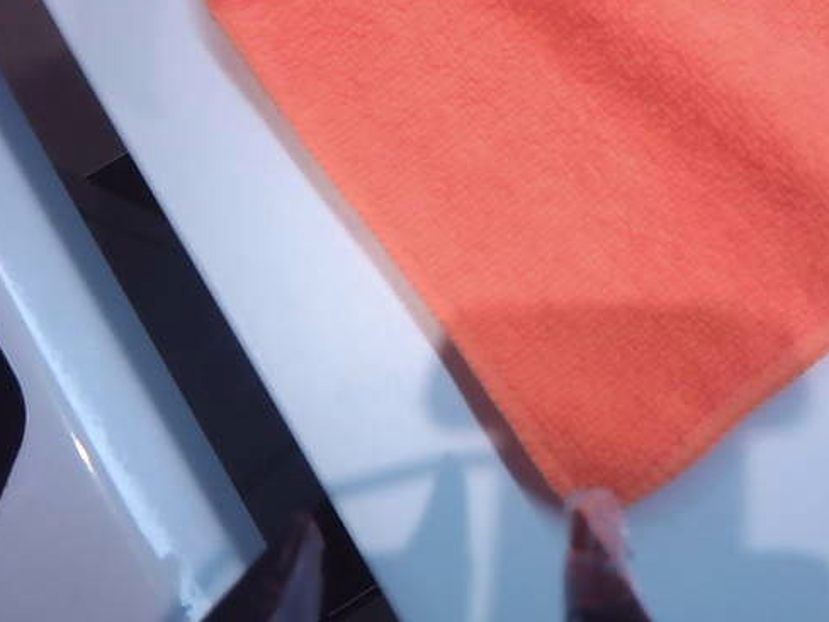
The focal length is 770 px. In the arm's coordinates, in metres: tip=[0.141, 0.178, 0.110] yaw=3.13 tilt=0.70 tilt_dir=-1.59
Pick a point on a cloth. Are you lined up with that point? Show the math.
Cloth: pixel (668, 96)
Where the gripper would land, going straight down: (479, 438)
Error right in the picture ≈ 0.042 m
Error up in the picture ≈ 0.079 m
Picture right, in the arm's axes = (cos(yaw), sin(yaw)) = (cos(3.13), sin(3.13)) = (-1.000, 0.012)
Picture up, in the arm's axes = (-sin(yaw), cos(yaw)) = (-0.012, -1.000)
Move = error right * picture right + error up * picture up = 0.042 * (-1.000, 0.012) + 0.079 * (-0.012, -1.000) = (-0.043, -0.078) m
Target = tip + move = (0.141, 0.178) + (-0.043, -0.078) = (0.098, 0.100) m
Distance to move = sqrt((-0.043)^2 + (-0.078)^2) = 0.089 m
Lined up (within 0.02 m)? 0.089 >= 0.02, so no
